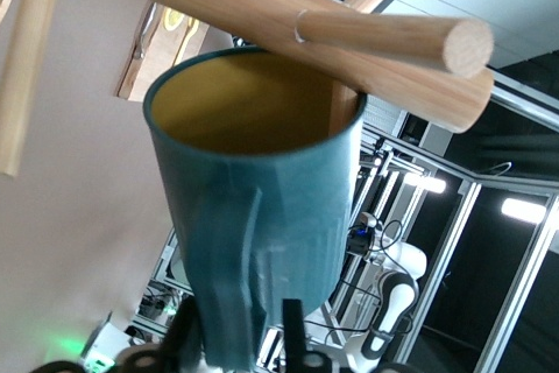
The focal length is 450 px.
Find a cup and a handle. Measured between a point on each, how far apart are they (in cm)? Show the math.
Cup: pixel (257, 176), depth ≈ 12.1 cm
Handle: pixel (12, 110), depth ≈ 12.8 cm
Offset in the image plane ≈ 7.3 cm
Depth offset = 12.8 − 12.1 = 0.7 cm
Total distance = √(offset in the image plane² + depth offset²) = √(7.3² + 0.7²) = 7.3 cm
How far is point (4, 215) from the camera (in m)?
0.479
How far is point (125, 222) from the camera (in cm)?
105.2
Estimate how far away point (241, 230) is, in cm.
11.8
